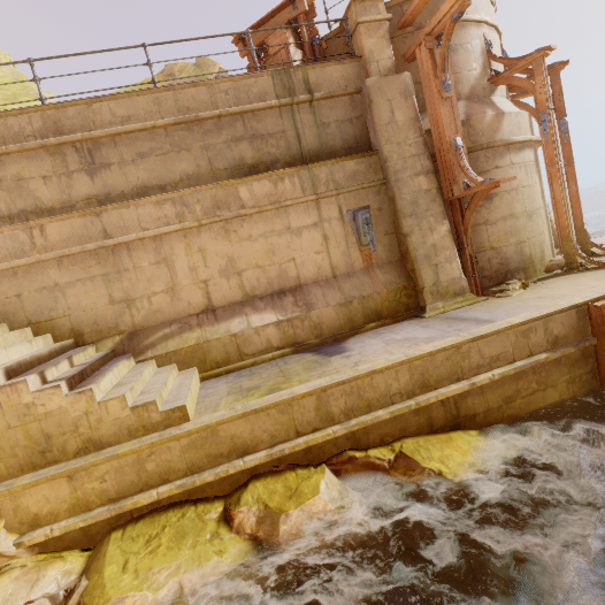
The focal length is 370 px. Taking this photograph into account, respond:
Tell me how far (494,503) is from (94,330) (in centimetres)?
753

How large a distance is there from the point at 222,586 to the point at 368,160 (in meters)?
8.01

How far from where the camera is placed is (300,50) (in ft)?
30.2

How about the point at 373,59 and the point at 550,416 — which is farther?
the point at 373,59

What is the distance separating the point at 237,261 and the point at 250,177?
1780 millimetres

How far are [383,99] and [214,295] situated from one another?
562cm

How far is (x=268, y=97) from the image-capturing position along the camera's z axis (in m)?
7.91

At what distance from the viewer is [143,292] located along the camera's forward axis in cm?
744

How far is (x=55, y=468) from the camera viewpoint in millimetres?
4760

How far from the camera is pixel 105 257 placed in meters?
7.25

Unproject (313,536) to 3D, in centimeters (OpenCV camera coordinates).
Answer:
(14, 302, 477)

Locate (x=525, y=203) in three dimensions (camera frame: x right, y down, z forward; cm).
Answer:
(538, -241, 893)

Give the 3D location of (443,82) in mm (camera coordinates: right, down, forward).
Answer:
(2922, -4571, 7641)

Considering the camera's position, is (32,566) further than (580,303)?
No

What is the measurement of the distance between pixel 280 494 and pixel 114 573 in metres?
2.10

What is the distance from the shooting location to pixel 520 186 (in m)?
8.85

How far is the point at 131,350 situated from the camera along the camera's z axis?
23.7ft

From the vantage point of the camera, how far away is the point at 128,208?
7.28 metres

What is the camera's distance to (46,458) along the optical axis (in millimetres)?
4852

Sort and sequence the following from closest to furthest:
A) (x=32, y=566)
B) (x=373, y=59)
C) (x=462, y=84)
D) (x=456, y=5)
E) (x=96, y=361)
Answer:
(x=32, y=566)
(x=96, y=361)
(x=456, y=5)
(x=373, y=59)
(x=462, y=84)

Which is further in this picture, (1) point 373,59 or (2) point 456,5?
(1) point 373,59

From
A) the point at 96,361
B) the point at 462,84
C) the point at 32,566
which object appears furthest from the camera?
the point at 462,84

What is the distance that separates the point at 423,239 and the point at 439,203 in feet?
3.06
